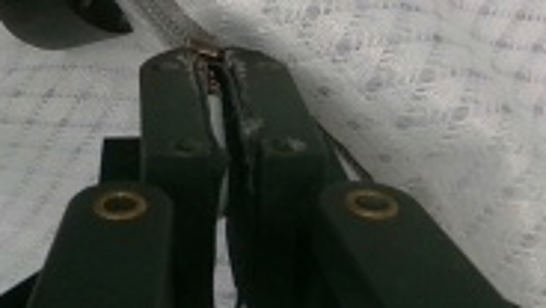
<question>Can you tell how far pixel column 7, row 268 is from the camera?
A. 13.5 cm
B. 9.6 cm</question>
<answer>A</answer>
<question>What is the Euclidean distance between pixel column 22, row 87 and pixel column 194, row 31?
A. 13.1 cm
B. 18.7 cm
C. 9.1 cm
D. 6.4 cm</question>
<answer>D</answer>
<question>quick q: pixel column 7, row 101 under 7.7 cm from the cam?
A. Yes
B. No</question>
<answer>B</answer>
